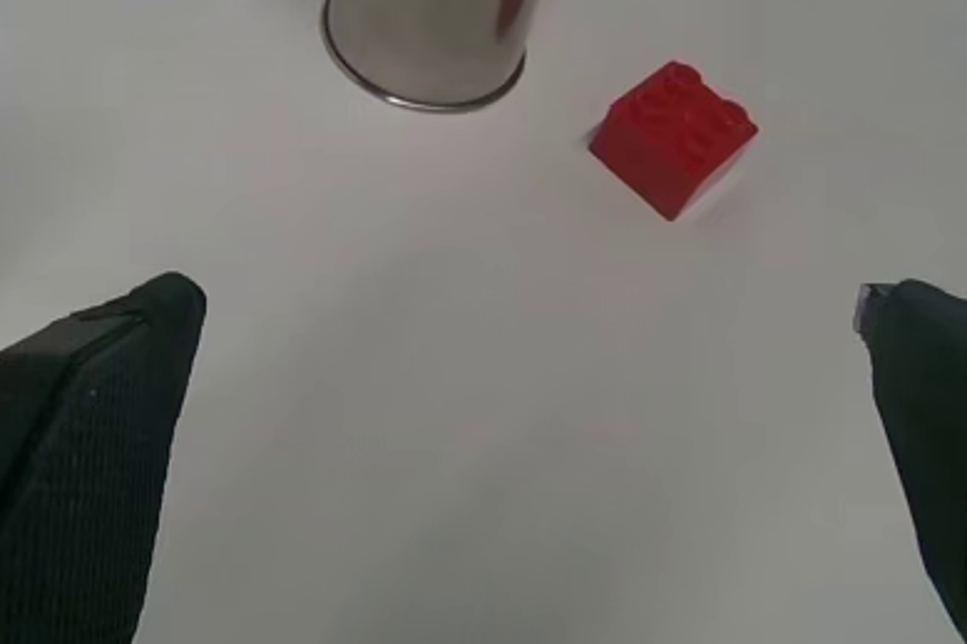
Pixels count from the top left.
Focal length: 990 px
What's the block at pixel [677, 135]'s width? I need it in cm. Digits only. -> 3.5
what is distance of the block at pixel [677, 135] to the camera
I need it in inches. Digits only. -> 10.3
